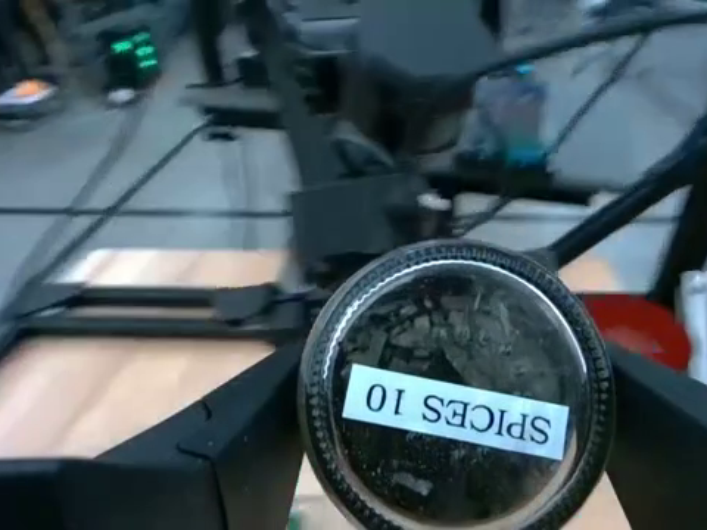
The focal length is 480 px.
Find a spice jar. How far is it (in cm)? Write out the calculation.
Position in the image: (452, 390)
Edge pixels: (299, 384), (610, 384)
Size in pixels = 610 − 299 = 311 px
Physical size ≈ 5.4 cm
Depth = focal length × physical size / size in pixels = 480 × 5.4 / 311 = 8.3 cm
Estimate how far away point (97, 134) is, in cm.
328.7
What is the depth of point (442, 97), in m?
0.214
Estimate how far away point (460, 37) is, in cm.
22.0
